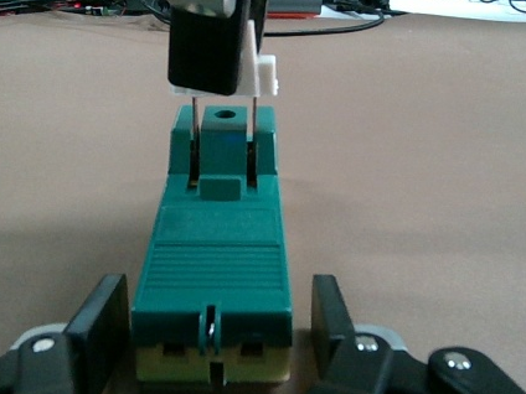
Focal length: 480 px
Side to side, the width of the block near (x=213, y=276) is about 42 mm.
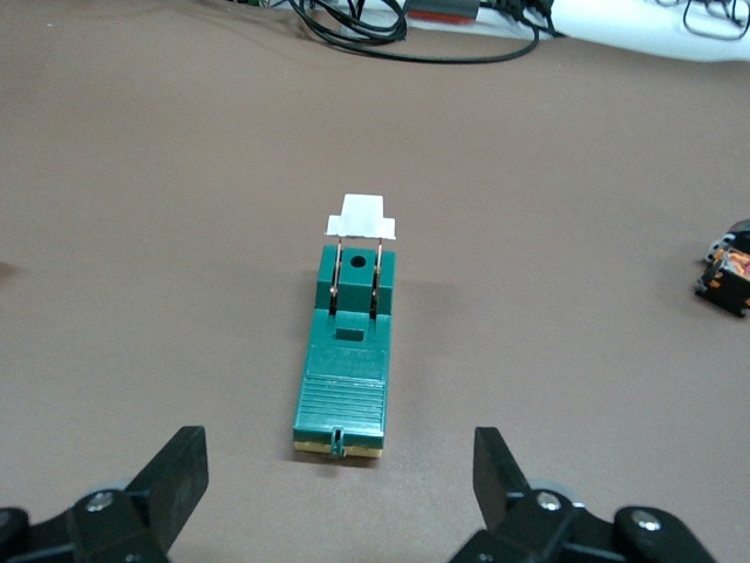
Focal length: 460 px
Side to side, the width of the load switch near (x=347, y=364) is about 41 mm.
